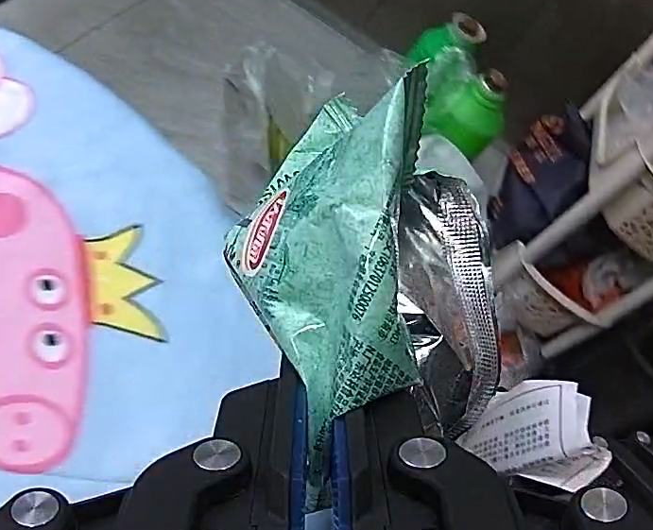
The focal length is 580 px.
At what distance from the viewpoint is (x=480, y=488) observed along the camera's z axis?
0.07 metres

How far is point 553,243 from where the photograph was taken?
0.89 meters

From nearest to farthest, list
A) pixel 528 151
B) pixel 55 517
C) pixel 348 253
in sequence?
pixel 55 517
pixel 348 253
pixel 528 151

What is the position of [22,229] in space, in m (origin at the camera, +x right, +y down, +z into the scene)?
(-0.152, -0.015, 0.263)

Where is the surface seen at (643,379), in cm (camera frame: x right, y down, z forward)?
(51.6, 19.8, 84.1)

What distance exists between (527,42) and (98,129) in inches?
44.56

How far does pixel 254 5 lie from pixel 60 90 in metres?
1.15

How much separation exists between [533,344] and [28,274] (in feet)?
3.27

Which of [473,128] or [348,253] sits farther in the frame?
[473,128]

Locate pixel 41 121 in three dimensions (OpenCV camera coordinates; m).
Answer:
(-0.162, -0.078, 0.293)

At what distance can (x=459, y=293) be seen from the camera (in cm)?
11.6

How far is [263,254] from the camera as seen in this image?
0.364ft

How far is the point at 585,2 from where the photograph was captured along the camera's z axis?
1.05m

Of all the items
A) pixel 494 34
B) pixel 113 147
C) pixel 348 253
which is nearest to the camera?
pixel 348 253

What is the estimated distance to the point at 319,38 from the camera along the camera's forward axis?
1.36 m

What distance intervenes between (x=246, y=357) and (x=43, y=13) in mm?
1100

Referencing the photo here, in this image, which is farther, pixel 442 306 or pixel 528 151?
pixel 528 151

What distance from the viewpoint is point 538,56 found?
3.914 feet

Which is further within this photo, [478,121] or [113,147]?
[478,121]

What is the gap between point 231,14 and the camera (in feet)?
4.16

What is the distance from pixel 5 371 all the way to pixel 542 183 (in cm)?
92.4

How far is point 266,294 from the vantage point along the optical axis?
10.8 centimetres
